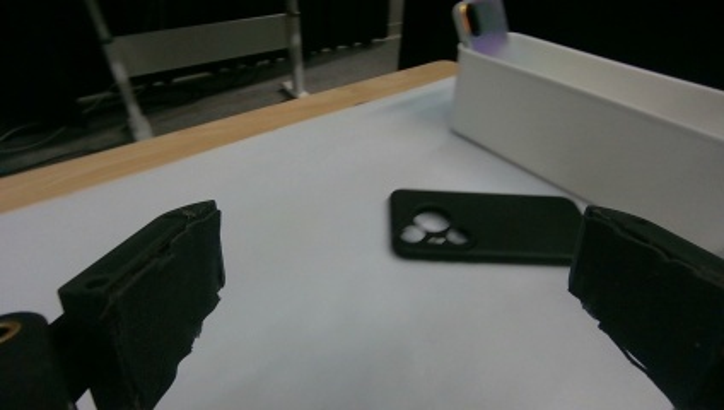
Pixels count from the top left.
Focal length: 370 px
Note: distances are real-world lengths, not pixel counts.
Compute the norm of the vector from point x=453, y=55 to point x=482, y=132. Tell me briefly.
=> Roughly 110.2cm.
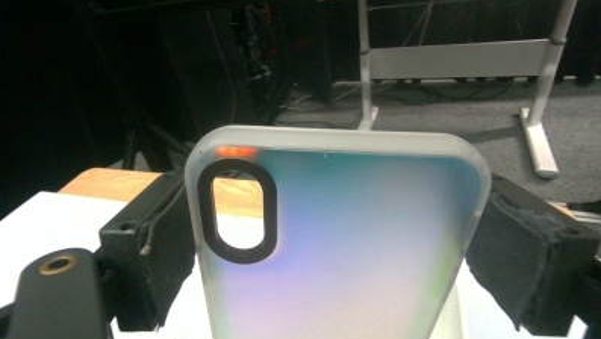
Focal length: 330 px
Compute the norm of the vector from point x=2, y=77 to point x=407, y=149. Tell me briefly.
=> Roughly 144.3cm.
